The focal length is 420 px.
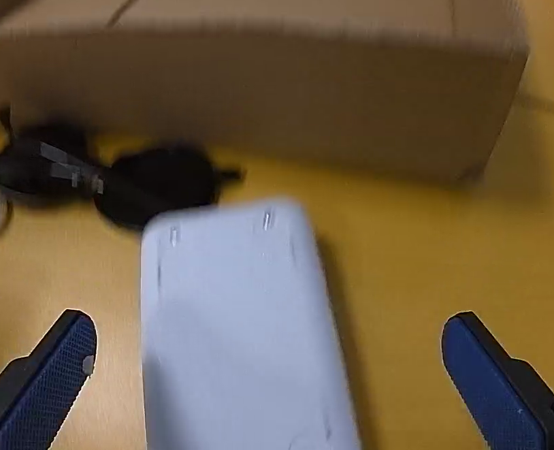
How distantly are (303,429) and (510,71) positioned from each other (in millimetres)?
125

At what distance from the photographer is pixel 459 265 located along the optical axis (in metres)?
0.154

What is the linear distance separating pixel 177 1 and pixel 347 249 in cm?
24.0

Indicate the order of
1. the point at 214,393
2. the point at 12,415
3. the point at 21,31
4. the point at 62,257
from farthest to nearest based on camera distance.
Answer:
the point at 62,257 > the point at 21,31 > the point at 214,393 > the point at 12,415

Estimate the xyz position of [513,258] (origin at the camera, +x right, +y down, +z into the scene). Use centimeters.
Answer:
(9.7, 1.5, 15.3)

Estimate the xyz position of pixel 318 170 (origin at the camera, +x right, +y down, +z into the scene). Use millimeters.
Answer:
(18, -24, 185)

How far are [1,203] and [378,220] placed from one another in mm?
185

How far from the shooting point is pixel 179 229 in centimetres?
14.8

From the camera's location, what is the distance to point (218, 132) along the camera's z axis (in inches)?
7.02

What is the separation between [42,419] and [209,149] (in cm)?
14.4

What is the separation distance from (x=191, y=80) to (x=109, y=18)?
0.633 ft

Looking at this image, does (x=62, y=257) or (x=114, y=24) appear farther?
(x=62, y=257)

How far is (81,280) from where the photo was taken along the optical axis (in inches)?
6.39

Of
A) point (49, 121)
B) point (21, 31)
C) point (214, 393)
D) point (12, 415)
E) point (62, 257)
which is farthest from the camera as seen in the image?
point (49, 121)

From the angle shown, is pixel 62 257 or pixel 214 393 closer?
pixel 214 393

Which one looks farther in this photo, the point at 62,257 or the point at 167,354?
the point at 62,257

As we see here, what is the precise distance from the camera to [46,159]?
0.179 metres

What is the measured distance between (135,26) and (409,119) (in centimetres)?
10.3

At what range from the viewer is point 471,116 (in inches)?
5.20

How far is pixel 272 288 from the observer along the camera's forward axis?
13.2cm

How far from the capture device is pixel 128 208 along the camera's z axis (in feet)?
0.569

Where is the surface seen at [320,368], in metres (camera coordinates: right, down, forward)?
(0.013, 0.042, 0.117)

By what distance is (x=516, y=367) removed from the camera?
0.077 metres
